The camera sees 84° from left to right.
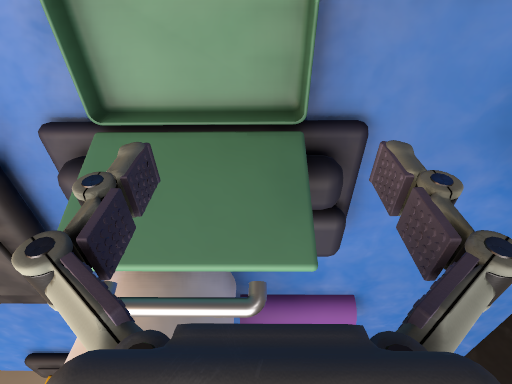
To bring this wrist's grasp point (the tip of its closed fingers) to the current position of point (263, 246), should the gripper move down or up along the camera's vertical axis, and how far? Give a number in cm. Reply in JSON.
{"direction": "down", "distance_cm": 5.1}

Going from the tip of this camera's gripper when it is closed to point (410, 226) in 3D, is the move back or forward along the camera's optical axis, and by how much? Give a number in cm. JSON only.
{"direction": "back", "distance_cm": 3.3}

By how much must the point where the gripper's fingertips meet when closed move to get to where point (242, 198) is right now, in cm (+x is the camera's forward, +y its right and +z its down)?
(6.5, -1.4, 2.0)

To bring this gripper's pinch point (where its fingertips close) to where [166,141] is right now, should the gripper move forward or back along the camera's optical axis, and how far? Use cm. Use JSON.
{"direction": "forward", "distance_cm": 9.3}

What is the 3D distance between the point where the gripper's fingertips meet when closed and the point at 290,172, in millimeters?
79

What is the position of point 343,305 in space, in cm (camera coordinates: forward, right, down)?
(43.9, 13.5, 17.6)

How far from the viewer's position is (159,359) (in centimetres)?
4.8

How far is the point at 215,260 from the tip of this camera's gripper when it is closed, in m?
0.079

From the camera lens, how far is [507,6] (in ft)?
0.672

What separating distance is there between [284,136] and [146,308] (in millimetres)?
160

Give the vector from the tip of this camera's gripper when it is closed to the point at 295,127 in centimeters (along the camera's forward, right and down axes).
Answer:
(10.8, 3.0, -4.1)

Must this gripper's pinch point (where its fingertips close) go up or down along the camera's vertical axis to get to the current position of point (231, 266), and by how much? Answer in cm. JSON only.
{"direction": "down", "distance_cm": 6.3}

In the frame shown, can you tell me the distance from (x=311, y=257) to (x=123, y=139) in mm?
176

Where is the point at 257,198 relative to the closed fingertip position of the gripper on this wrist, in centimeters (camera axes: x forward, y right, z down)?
(6.5, -0.3, 2.0)

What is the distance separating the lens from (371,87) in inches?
9.54

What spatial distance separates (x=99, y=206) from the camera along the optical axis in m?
0.098

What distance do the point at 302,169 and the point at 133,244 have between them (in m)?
0.131

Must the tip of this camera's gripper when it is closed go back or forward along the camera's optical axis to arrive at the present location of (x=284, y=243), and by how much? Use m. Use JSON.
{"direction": "forward", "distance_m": 0.047}

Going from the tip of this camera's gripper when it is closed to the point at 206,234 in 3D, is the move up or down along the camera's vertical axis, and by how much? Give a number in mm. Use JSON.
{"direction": "down", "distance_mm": 44}

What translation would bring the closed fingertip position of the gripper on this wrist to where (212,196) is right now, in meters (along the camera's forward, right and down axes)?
(0.066, -0.036, 0.019)
